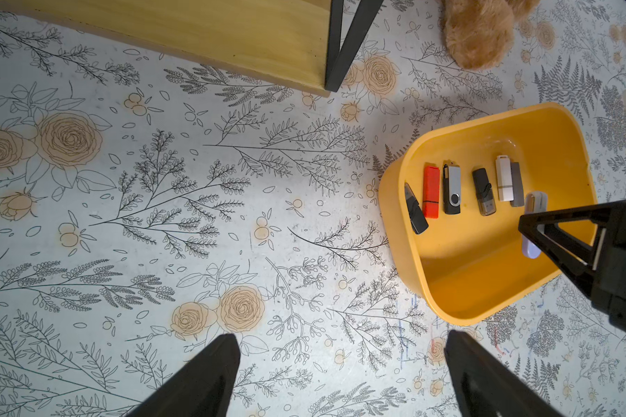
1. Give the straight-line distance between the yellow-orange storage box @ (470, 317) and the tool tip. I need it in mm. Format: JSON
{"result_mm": 168}
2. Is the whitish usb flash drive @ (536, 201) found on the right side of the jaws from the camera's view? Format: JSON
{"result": true}
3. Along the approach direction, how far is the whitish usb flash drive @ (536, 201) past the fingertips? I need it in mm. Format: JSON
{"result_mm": 146}
